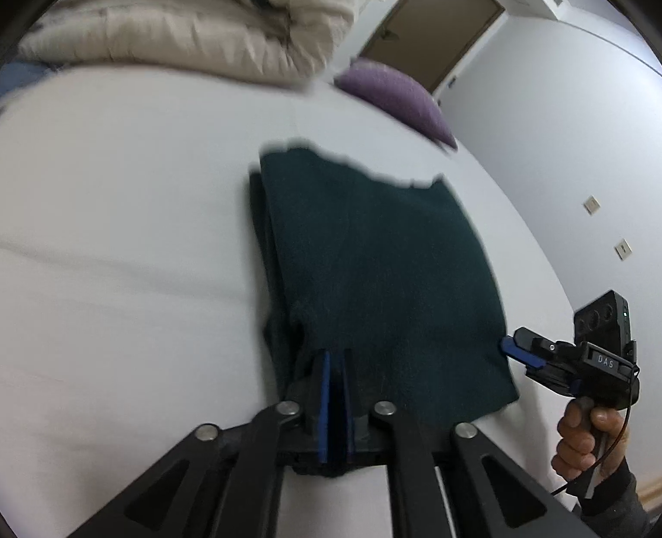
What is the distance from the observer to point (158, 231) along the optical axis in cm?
14.3

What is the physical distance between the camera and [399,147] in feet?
1.591

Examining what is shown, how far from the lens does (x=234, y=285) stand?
150 mm

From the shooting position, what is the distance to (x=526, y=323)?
341 mm

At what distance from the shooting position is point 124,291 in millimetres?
114

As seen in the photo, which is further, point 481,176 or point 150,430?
point 481,176

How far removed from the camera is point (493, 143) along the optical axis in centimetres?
149.8

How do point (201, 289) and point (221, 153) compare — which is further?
point (221, 153)

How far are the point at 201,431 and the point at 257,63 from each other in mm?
487

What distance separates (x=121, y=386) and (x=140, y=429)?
23 millimetres

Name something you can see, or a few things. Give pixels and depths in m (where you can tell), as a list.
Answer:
- white bed (115, 256): 0.120 m
- dark green knit garment (374, 256): 0.182 m
- rolled beige duvet (180, 27)
- purple pillow (392, 96): 0.606 m

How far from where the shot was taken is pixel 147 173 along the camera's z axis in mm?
163

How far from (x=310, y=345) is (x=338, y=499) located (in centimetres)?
8.9

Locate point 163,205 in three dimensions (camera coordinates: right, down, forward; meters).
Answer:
(-0.118, -0.047, 0.155)

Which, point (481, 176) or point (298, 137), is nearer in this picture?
point (298, 137)

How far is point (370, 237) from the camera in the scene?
190 millimetres

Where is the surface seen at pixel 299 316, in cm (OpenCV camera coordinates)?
(-1.6, 2.4, 13.2)

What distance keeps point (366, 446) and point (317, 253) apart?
117 mm
